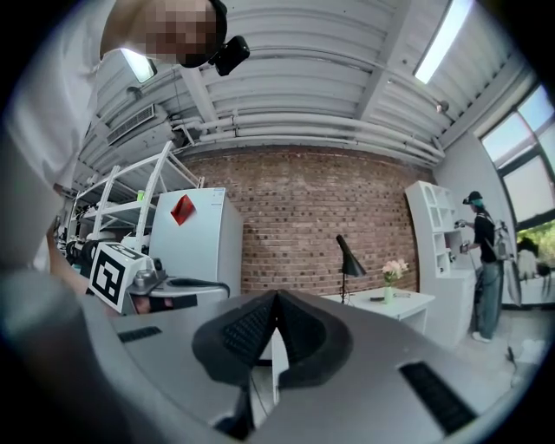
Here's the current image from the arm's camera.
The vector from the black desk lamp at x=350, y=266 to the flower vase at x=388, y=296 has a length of 458 mm.
